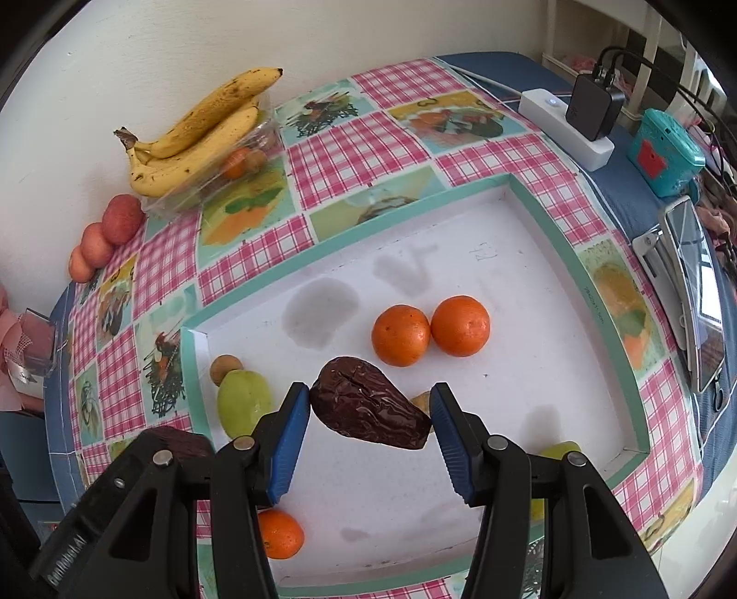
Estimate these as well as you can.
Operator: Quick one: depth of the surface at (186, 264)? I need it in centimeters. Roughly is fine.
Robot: ~25 centimeters
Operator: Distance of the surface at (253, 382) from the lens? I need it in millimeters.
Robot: ~165 millimeters
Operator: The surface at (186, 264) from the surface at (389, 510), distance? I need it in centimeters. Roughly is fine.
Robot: ~28 centimeters
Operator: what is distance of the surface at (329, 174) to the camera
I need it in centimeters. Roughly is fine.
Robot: ~23 centimeters
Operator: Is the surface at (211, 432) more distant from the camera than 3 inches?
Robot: yes
